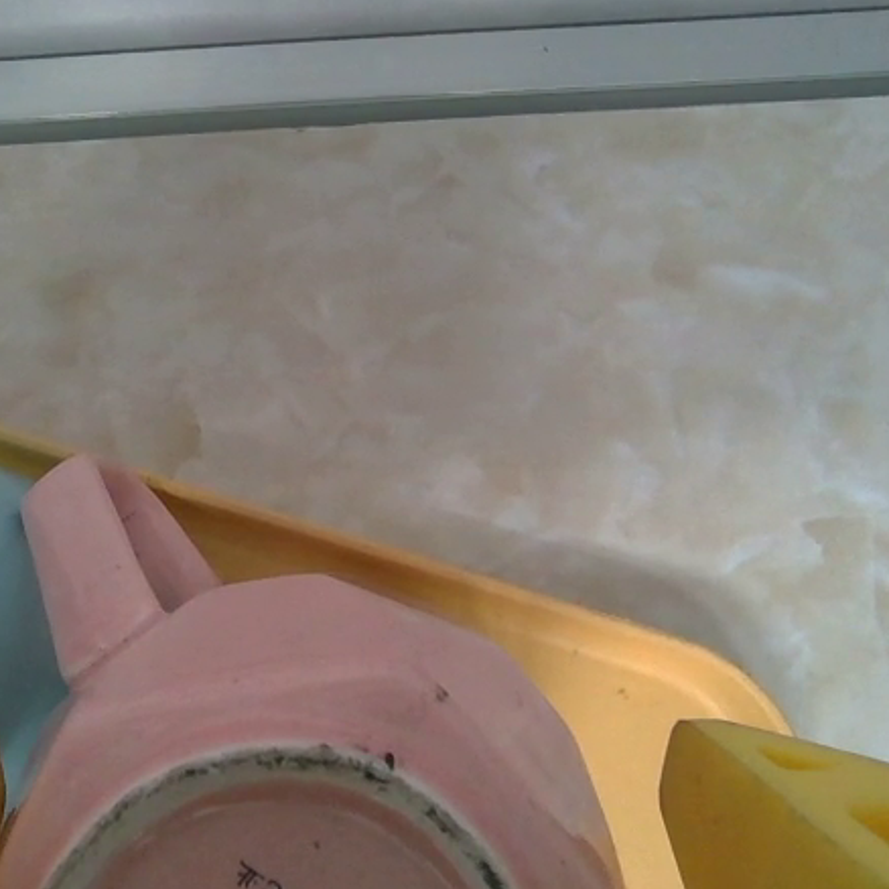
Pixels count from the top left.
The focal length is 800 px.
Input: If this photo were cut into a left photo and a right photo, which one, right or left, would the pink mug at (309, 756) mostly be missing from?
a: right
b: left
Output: a
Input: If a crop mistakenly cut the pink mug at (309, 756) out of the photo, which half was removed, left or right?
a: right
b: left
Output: b
